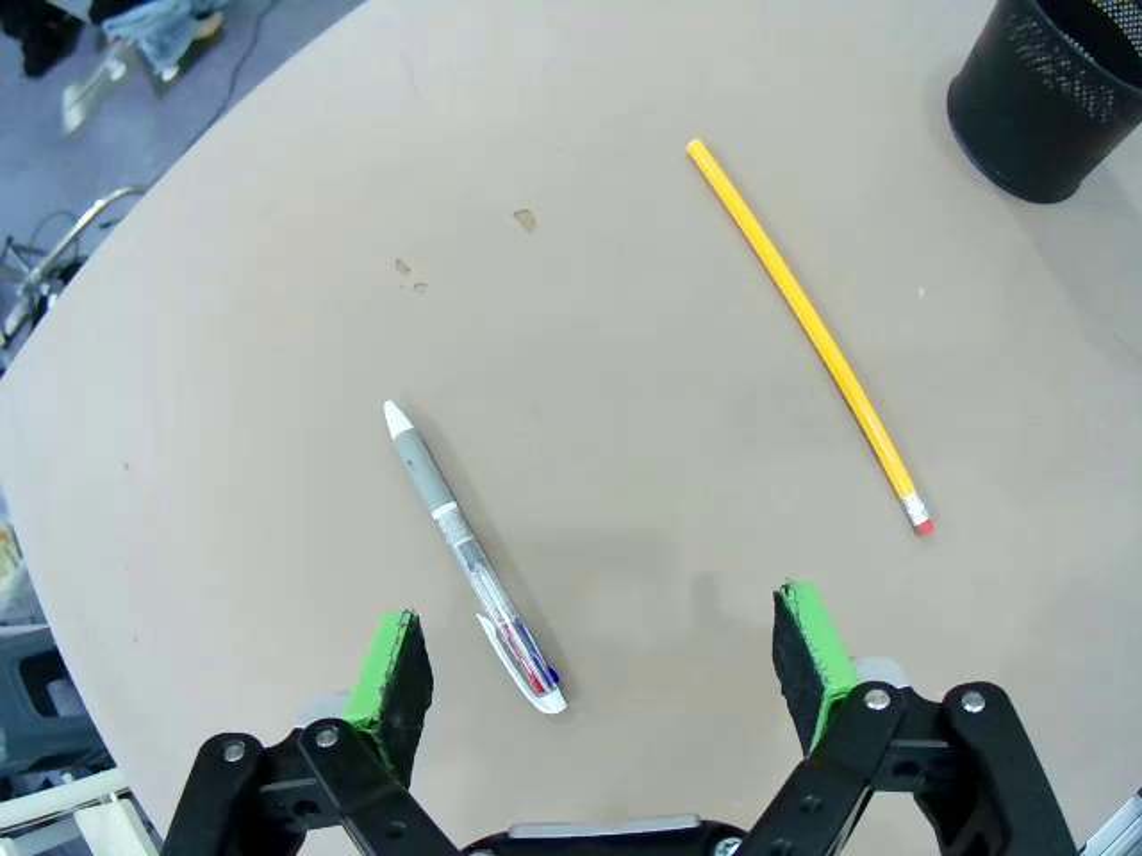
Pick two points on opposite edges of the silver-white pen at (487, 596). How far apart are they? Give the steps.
Physical size ≈ 14.1 cm
Opposite edges: (383, 411), (554, 714)
Apparent size = sqrt((554 - 383)^2 + (714 - 411)^2) = 348 px
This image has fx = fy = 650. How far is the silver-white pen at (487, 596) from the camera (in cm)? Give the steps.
Distance from the camera = focal length * physical size / apparent size = 650 * 14.1 / 348 = 26.3 cm
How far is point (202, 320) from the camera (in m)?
0.294
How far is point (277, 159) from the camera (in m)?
0.298
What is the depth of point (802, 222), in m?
0.249
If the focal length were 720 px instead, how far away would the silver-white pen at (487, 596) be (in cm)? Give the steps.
Distance from the camera = focal length * physical size / apparent size = 720 * 14.1 / 348 = 29.2 cm
